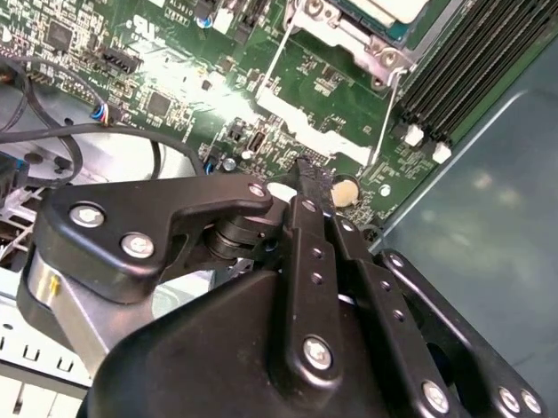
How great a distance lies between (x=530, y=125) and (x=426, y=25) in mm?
71

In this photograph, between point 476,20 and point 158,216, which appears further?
point 476,20

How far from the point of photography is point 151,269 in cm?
6.8

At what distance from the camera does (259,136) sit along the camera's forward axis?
0.196 metres

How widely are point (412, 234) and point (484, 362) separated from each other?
5.13 inches

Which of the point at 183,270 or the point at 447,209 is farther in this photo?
the point at 447,209

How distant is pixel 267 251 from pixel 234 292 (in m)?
0.041

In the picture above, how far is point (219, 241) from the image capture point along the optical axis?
10.9 cm

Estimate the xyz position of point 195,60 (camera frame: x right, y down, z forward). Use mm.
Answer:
(-45, -80, 188)

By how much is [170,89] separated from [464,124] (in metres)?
0.168

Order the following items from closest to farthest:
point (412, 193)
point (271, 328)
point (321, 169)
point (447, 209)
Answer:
point (271, 328), point (321, 169), point (447, 209), point (412, 193)

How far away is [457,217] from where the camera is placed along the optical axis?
0.188 meters

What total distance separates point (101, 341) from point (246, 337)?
0.026m

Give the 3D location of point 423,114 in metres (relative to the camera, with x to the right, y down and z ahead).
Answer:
(0.080, -0.052, 0.196)

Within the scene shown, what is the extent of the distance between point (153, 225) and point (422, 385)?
63 mm

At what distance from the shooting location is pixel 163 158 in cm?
23.4

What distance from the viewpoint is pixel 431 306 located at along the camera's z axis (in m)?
0.105

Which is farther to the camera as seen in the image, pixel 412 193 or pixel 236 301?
pixel 412 193

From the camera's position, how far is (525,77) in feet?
0.605

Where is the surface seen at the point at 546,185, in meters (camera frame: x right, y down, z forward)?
(0.114, -0.010, 0.149)

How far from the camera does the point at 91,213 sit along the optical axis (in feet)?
0.236

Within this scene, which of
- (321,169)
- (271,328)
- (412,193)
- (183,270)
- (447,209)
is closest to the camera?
(271,328)

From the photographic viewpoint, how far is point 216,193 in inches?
4.05
